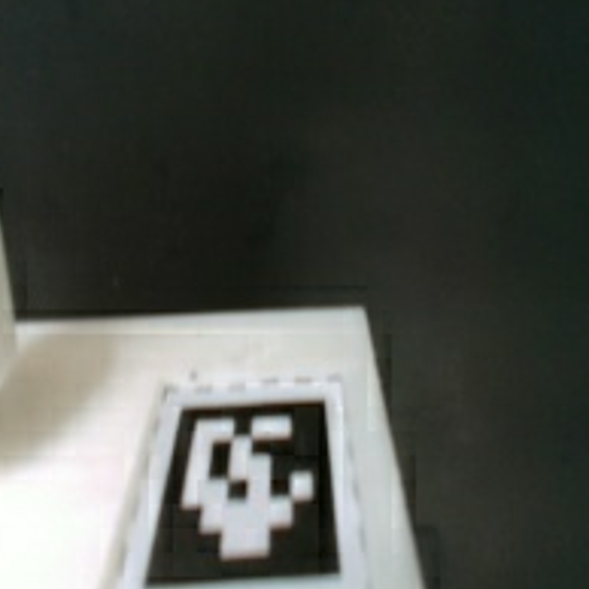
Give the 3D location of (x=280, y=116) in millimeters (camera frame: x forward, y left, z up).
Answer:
(124, 4, 26)

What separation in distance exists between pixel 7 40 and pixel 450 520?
147 mm

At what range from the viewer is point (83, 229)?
5.07 inches

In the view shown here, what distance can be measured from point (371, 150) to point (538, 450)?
7.8 centimetres

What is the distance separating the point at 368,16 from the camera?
0.120 meters

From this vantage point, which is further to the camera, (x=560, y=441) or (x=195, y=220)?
(x=560, y=441)

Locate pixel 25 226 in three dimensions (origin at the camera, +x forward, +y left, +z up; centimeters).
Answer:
(12.8, 7.1, 1.0)

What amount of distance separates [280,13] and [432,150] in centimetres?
4.5

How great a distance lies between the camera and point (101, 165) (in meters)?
0.125

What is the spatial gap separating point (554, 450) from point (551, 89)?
6.5 cm

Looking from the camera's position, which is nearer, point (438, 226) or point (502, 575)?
point (438, 226)

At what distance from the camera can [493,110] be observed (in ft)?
0.413

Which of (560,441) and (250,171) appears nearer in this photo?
(250,171)

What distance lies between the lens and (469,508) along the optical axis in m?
0.154

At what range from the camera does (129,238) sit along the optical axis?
130 millimetres

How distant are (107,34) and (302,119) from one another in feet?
0.160

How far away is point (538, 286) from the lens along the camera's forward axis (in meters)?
0.138

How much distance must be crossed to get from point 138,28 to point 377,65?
0.060 metres

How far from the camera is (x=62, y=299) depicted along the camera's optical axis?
0.133 m

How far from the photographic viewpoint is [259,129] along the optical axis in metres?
0.125

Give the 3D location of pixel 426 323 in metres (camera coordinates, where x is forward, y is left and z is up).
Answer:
(0.139, -0.038, -0.005)
